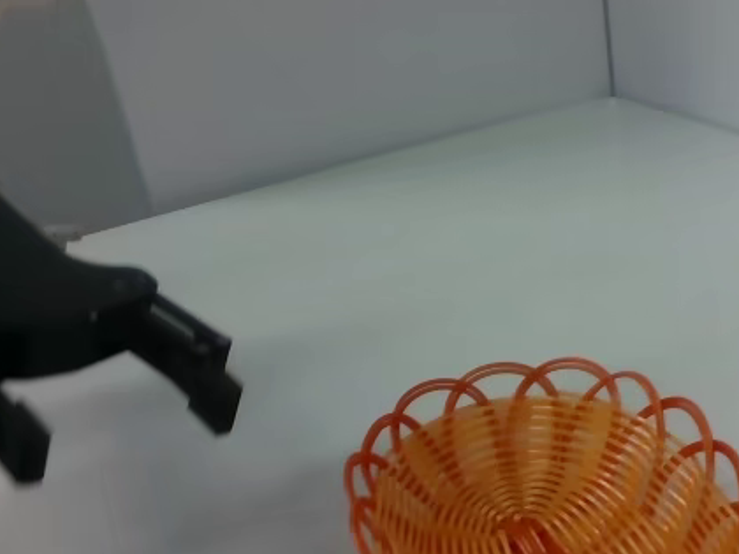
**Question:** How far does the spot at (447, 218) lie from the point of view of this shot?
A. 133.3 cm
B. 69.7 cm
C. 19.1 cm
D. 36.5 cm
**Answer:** B

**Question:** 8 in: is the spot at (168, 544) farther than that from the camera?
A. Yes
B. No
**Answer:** A

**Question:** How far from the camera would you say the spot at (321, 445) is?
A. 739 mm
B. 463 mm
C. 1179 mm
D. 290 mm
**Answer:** B

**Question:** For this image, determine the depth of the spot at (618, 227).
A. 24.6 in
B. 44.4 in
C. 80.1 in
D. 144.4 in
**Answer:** A

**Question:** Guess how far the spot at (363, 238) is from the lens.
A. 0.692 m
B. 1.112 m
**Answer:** A

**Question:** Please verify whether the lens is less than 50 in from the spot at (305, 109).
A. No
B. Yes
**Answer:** B

